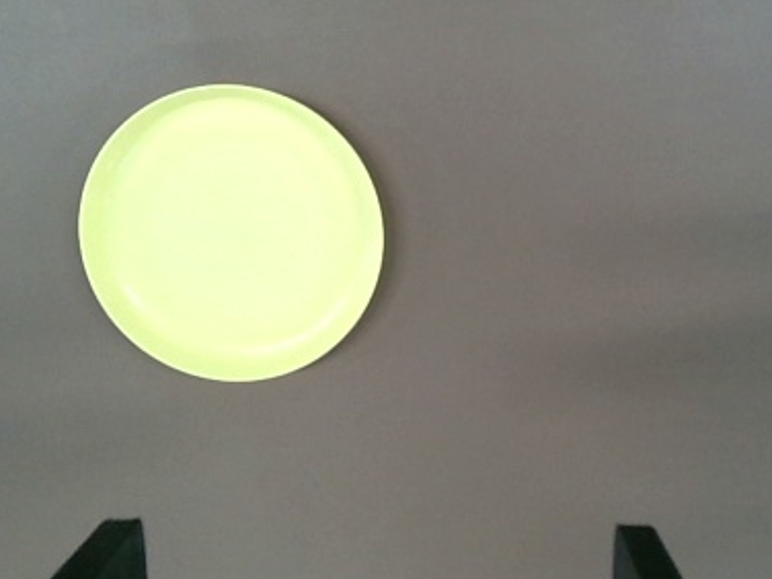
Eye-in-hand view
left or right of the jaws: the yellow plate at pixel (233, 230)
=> Left.
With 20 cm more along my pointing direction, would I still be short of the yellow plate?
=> Yes.
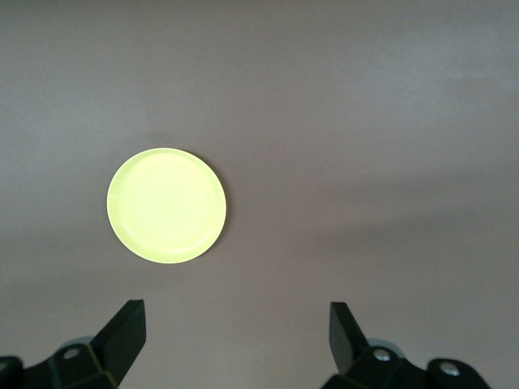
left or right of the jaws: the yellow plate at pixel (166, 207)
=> Left.
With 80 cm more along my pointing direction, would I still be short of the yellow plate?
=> No.
